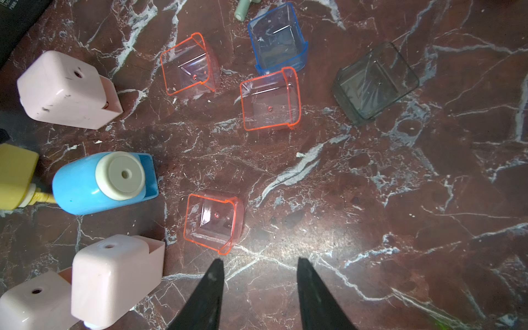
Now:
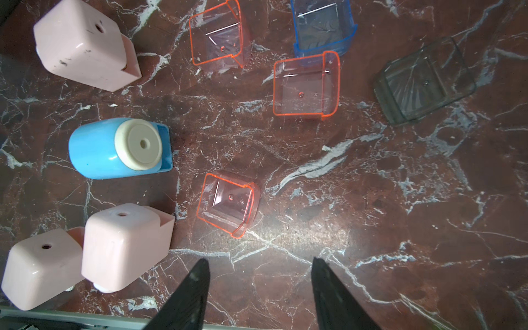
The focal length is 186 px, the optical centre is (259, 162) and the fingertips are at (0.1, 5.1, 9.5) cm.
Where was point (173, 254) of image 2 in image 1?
[166, 281]
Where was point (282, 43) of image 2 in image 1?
[247, 65]
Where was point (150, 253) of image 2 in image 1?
[141, 282]
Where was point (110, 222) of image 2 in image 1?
[97, 255]
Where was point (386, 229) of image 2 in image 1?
[367, 224]
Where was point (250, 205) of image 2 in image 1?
[235, 220]
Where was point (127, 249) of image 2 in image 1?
[115, 281]
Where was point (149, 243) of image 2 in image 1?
[138, 272]
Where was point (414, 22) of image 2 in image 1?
[360, 32]
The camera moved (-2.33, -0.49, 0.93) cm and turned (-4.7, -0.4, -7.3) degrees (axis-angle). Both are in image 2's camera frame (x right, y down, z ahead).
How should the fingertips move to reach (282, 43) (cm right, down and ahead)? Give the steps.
Match in image 1: (247, 65)
Lens distortion: small
Without the rotation = (247, 65) rotated by (4.7, 0.4, 7.3) degrees = (262, 44)
Parallax in x = 262 - 282 = -20 px
Pixels from centre = 262 - 259 = 3 px
Depth = (focal length * move right - pixels from centre * move ahead) / parallax = (186 * (-2.33) - 3 * 0.93) / (-20) = (-433.38 - 2.79) / (-20) = -436.17 / (-20) = 21.8 cm
Right of the camera: about 2.7 cm
Down from the camera: about -13.1 cm
From the fingertips = (right, down, depth) - fingertips = (2.7, -13.1, 21.8) - (0.1, 5.1, 9.5) = (2.6, -18.2, 12.3) cm
Between the fingers? no
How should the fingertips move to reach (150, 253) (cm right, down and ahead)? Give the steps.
Match in image 1: (141, 282)
Lens distortion: small
Without the rotation = (141, 282) rotated by (4.7, 0.4, 7.3) degrees = (135, 246)
Parallax in x = 135 - 150 = -15 px
Pixels from centre = 135 - 259 = -124 px
Depth = (focal length * move right - pixels from centre * move ahead) / parallax = (186 * (-2.33) - (-124) * 0.93) / (-15) = (-433.38 - (-115.32)) / (-15) = -318.06 / (-15) = 21.2 cm
Right of the camera: about -12.4 cm
Down from the camera: about 9.7 cm
From the fingertips = (right, down, depth) - fingertips = (-12.4, 9.7, 21.2) - (0.1, 5.1, 9.5) = (-12.5, 4.6, 11.7) cm
Between the fingers? no
